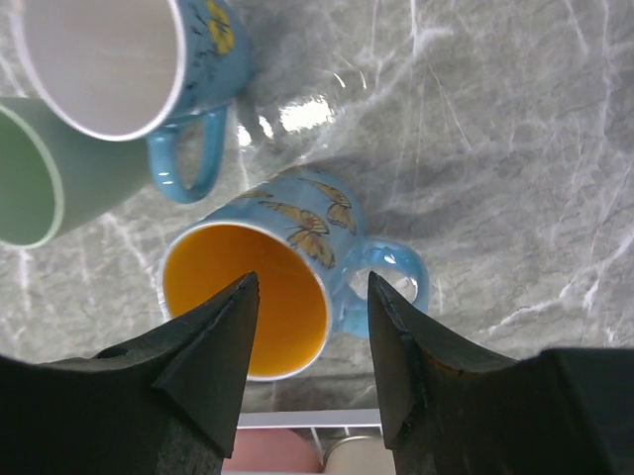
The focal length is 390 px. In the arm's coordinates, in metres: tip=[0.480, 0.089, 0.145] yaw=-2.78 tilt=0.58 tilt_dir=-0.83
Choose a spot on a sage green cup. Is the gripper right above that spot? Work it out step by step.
Sage green cup: pixel (62, 177)
Going straight down, the gripper lands at: (327, 257)
Gap right in the picture ~ -0.131 m
Gap up in the picture ~ 0.032 m
Picture right, in the arm's axes = (cos(yaw), sin(yaw)) = (cos(-2.78), sin(-2.78)) = (-0.935, -0.354)
Picture up, in the arm's axes = (-sin(yaw), cos(yaw)) = (0.354, -0.935)
Move = gap right * picture right + gap up * picture up = -0.131 * (-0.935, -0.354) + 0.032 * (0.354, -0.935) = (0.134, 0.016) m
New position = tip + move = (0.480, 0.089) + (0.134, 0.016) = (0.614, 0.105) m
Distance to move = sqrt(0.134**2 + 0.016**2) = 0.135 m
Lined up (within 0.02 m)? 0.135 >= 0.02, so no
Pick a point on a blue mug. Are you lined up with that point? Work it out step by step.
Blue mug: pixel (293, 230)
Going straight down, the gripper lands at: (327, 257)
Gap right in the picture ~ -0.015 m
Gap up in the picture ~ 0.012 m
Picture right, in the arm's axes = (cos(yaw), sin(yaw)) = (cos(-2.78), sin(-2.78)) = (-0.935, -0.354)
Picture up, in the arm's axes = (-sin(yaw), cos(yaw)) = (0.354, -0.935)
Move = gap right * picture right + gap up * picture up = -0.015 * (-0.935, -0.354) + 0.012 * (0.354, -0.935) = (0.018, -0.006) m
New position = tip + move = (0.480, 0.089) + (0.018, -0.006) = (0.498, 0.083) m
Distance to move = sqrt(0.018**2 + (-0.006)**2) = 0.019 m
Lined up (within 0.02 m)? 0.019 < 0.02, so yes
